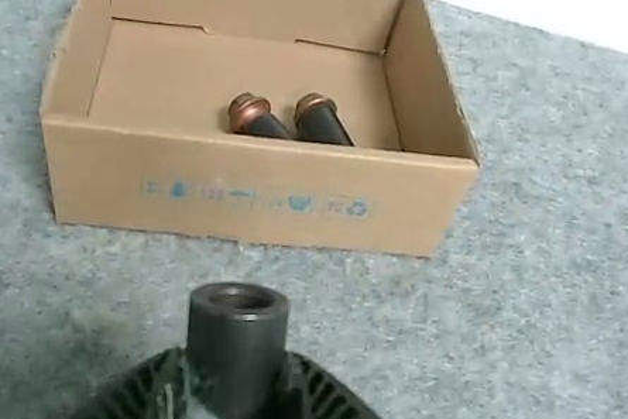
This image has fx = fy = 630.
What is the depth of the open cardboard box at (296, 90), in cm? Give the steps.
True size ≈ 15.4 cm
Opposite edges: (51, 65), (459, 108)
Size in the image = √((459 − 51)² + (108 − 65)²) = 410 px
Distance from the camera = focal length × true size ÷ size in the image = 630 × 15.4 ÷ 410 = 23.7 cm
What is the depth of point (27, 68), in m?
0.30
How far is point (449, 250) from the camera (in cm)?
26.4
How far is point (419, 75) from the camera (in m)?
0.29
